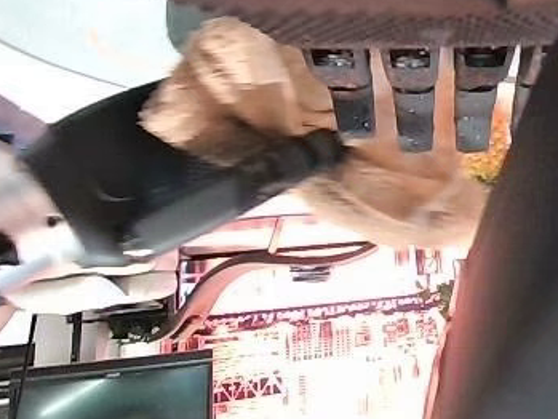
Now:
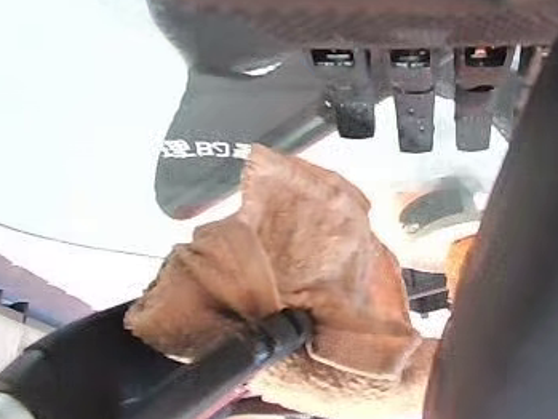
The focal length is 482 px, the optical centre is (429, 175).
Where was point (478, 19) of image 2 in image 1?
on the gripper
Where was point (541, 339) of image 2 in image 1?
on the gripper
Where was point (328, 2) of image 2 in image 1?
on the gripper
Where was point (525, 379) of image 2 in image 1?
on the gripper
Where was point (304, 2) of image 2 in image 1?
on the gripper
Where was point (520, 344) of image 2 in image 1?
on the gripper
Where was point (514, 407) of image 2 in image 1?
on the gripper
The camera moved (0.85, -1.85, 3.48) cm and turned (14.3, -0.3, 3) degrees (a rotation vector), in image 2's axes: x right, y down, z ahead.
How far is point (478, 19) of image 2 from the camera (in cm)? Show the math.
Match in image 1: it moves with the camera, so can't triangulate
Depth ≈ 7.2 cm
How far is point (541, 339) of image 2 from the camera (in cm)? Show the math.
Match in image 1: it moves with the camera, so can't triangulate
Depth ≈ 7.4 cm
